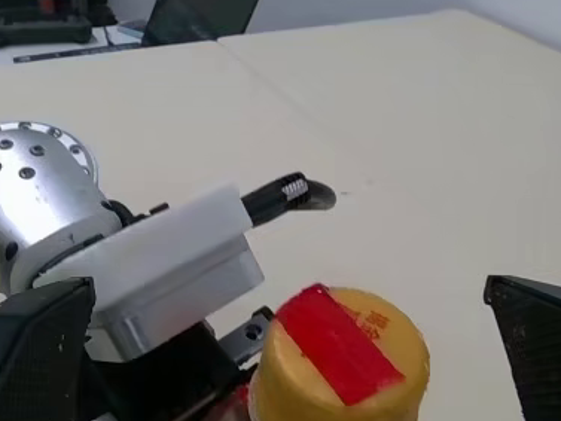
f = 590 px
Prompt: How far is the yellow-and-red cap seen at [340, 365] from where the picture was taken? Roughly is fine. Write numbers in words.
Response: four inches

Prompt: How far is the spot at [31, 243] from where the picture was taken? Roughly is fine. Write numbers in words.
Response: seven inches

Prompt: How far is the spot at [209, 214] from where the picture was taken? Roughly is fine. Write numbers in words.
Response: six inches

